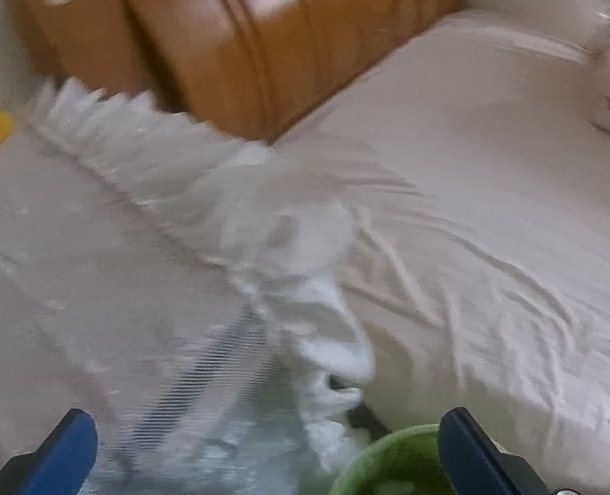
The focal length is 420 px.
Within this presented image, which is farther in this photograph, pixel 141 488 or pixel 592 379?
pixel 592 379

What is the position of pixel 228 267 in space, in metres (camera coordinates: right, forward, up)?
(-0.048, 0.262, -0.013)

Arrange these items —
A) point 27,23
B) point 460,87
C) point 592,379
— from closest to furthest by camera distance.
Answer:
point 27,23
point 592,379
point 460,87

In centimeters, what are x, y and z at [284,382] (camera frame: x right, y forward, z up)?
(-1.5, 30.7, -10.3)

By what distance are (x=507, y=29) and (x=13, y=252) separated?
1.545m

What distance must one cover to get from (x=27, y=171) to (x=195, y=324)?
312 millimetres

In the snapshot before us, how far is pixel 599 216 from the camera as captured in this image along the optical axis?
2.252 ft

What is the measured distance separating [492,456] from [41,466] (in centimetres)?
10.4

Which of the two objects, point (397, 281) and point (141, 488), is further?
point (397, 281)

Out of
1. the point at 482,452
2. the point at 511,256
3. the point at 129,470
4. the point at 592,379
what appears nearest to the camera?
the point at 482,452

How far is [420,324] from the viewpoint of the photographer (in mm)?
571

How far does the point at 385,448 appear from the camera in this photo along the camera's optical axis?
0.454 meters

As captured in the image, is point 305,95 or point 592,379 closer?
point 592,379

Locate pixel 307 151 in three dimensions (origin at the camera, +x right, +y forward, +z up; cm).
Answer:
(0.6, 81.5, 19.2)

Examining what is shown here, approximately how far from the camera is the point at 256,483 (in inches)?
13.83

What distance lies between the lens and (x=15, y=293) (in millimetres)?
274

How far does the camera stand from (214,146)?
0.316 m

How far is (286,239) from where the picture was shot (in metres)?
0.272

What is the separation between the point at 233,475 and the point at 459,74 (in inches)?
41.91

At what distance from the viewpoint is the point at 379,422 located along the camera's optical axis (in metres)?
0.580

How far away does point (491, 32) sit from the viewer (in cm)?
117.5

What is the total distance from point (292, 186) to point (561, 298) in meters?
0.528

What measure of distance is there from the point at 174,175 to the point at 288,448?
0.879 feet
